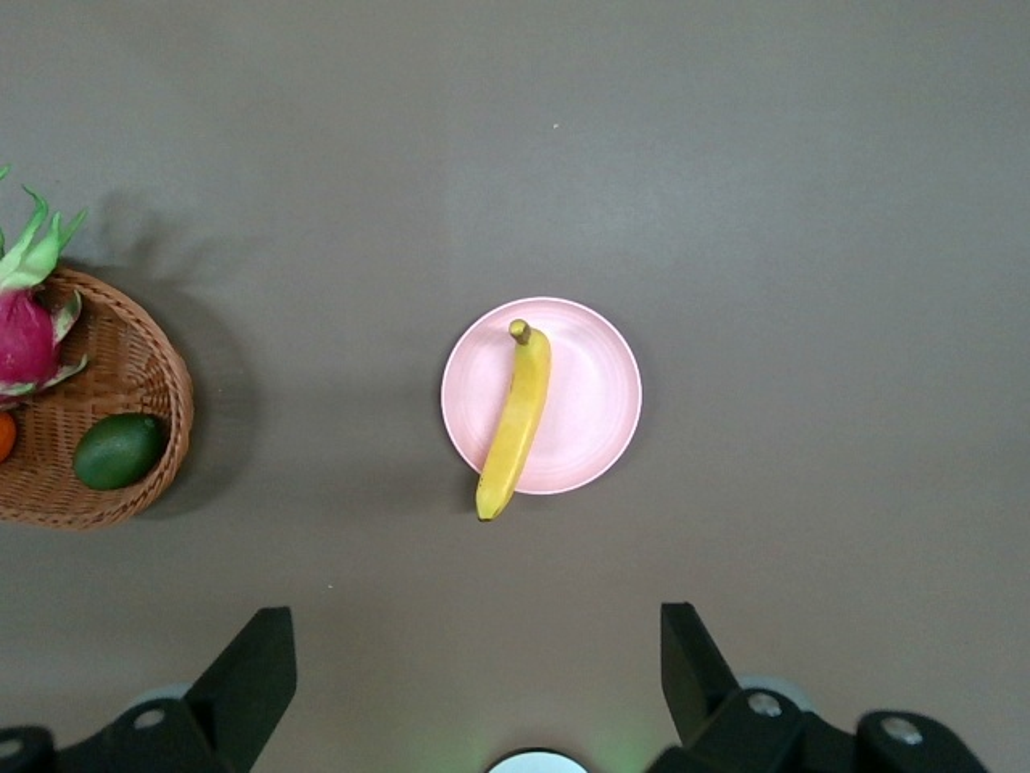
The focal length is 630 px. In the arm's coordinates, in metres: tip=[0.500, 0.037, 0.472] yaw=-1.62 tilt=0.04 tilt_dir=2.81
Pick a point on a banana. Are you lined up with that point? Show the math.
Banana: at (527, 395)
Where the gripper would land: (508, 377)
Gap right in the image ≈ 0.018 m
Gap up in the image ≈ -0.013 m
Image right, in the arm's axes = (cos(yaw), sin(yaw)) = (cos(-1.62), sin(-1.62)) = (-0.049, -0.999)
Image up, in the arm's axes = (-sin(yaw), cos(yaw)) = (0.999, -0.049)
Move = gap right * image right + gap up * image up = 0.018 * (-0.049, -0.999) + (-0.013) * (0.999, -0.049) = (-0.014, -0.017) m
Target = tip + move = (0.500, 0.037) + (-0.014, -0.017) = (0.486, 0.020) m
Length of the move = sqrt((-0.014)^2 + (-0.017)^2) = 0.022 m
Lined up (within 0.02 m)? 0.022 >= 0.02, so no
